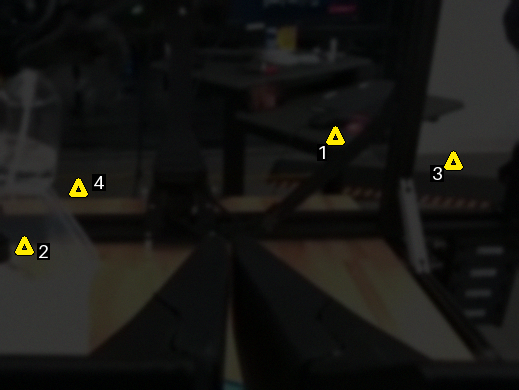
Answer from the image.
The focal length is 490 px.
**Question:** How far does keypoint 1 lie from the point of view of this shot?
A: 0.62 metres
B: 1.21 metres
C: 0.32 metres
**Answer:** B: 1.21 metres

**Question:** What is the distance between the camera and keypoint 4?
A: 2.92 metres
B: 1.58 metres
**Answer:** A: 2.92 metres

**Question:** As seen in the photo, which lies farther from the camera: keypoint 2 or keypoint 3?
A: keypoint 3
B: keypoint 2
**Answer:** A: keypoint 3

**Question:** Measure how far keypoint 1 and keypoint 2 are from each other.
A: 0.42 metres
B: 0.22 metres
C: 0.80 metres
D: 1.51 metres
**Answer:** C: 0.80 metres

